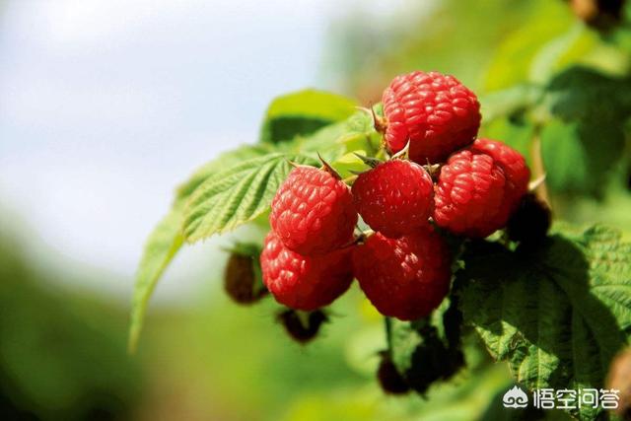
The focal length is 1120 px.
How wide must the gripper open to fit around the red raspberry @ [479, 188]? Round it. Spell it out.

two centimetres

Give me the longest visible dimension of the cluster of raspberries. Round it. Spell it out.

six centimetres

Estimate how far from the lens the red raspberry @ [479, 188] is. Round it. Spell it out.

twenty-three centimetres

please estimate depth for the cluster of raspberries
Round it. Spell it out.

twenty-two centimetres

